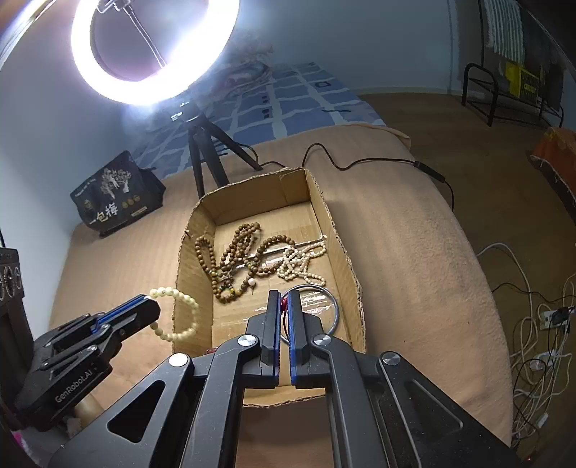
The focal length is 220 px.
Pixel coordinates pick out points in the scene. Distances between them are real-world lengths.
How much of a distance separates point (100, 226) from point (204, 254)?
14.71 inches

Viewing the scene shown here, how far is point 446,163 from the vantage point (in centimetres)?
73.1

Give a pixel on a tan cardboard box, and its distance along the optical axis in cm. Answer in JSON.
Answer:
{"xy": [347, 259], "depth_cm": 18.7}

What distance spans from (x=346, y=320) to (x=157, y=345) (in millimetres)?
249

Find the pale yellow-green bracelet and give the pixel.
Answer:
[177, 316]

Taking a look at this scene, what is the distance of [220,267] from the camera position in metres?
0.286

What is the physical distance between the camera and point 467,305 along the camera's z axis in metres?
0.179

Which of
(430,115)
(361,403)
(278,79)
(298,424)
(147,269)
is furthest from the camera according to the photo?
(430,115)

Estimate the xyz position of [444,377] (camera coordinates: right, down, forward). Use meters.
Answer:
(0.163, 0.140, 0.147)

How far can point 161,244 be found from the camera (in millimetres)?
358

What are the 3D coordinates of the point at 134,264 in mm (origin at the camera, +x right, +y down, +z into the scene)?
(-281, 47, 349)

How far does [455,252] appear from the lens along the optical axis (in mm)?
219

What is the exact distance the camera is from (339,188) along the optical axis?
324 millimetres

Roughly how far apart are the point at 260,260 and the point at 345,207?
0.137m

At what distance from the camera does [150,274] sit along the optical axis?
32.2cm

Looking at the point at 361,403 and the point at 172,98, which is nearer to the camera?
the point at 361,403

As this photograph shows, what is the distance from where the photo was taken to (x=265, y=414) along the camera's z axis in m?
0.174

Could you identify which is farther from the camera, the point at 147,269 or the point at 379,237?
the point at 147,269

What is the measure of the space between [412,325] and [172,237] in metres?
0.385
